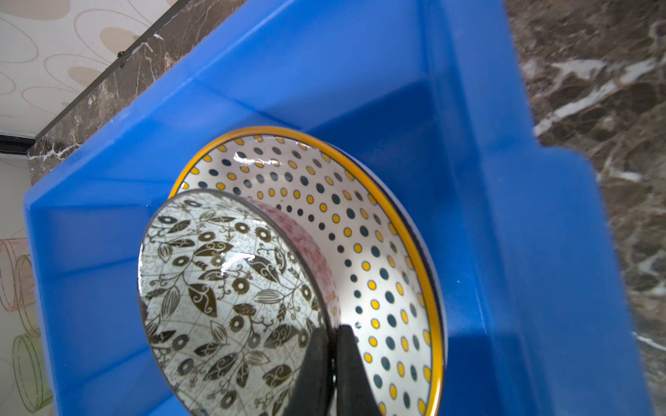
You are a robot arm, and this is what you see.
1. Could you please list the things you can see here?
There is a blue plastic bin, a dish with a leaf and flower pattern, a polka-dotted dish, a dark gripper and a brown marbled surface.
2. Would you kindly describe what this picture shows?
A dark gripper is at a dish with a leaf and flower pattern, above a polka-dotted dish in a blue plastic bin on a brown marbled surface.
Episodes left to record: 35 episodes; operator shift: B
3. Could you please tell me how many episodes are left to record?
35 episodes
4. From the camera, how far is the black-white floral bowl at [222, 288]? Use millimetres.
Approximately 152 millimeters.
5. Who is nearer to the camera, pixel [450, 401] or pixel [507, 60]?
Pixel [507, 60].
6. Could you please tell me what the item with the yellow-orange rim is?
A polka-dotted dish
